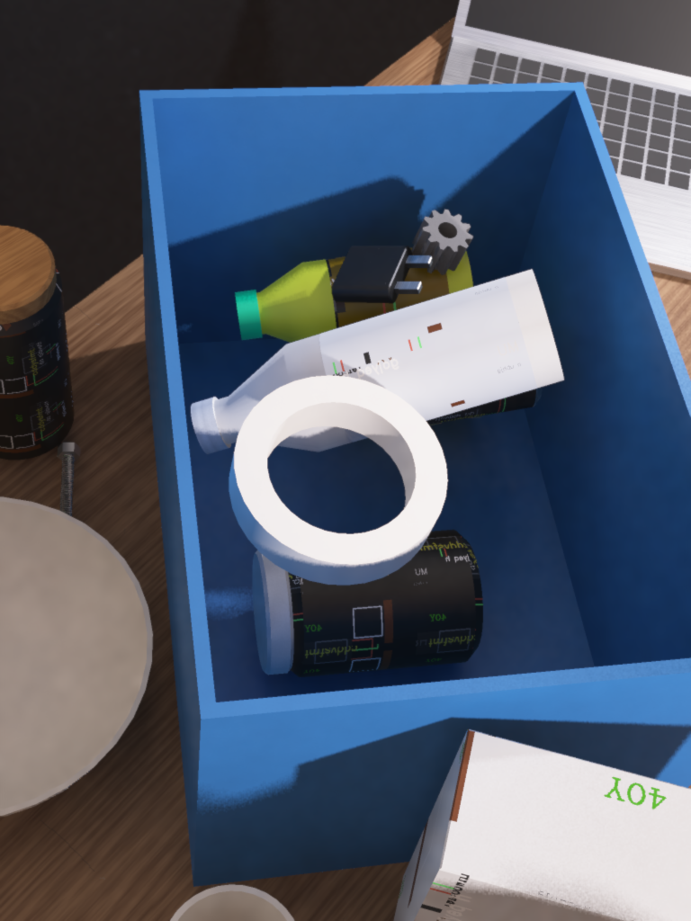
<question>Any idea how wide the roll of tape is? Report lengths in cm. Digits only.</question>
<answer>10.7</answer>
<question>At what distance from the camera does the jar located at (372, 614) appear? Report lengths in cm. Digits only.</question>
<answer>76.5</answer>
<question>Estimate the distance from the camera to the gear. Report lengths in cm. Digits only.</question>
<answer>81.3</answer>
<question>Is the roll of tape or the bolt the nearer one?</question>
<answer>roll of tape</answer>
